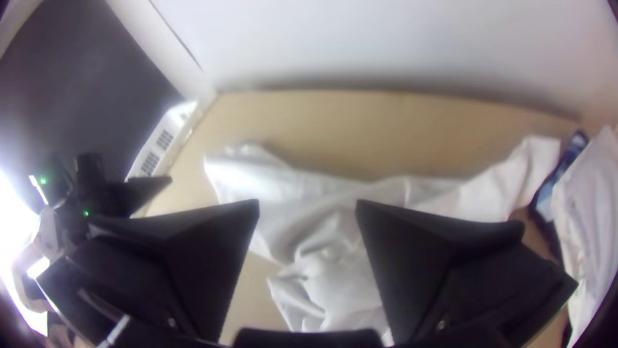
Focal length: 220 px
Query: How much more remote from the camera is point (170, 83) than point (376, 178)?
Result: 1037 mm
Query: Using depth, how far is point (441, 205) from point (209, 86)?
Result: 1240 mm
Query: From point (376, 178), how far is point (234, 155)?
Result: 291 mm
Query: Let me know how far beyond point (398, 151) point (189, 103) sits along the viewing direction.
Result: 411 mm
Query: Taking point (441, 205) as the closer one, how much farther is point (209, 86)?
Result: 908 mm
